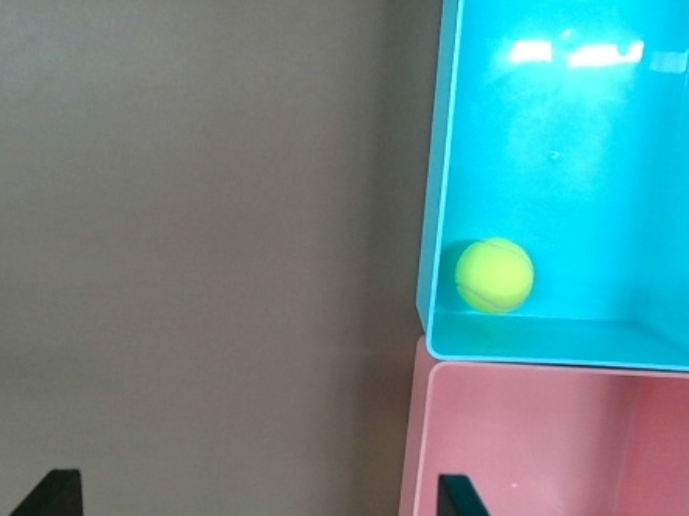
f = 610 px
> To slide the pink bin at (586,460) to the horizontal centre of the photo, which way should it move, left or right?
left
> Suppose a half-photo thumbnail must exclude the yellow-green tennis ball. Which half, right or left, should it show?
left
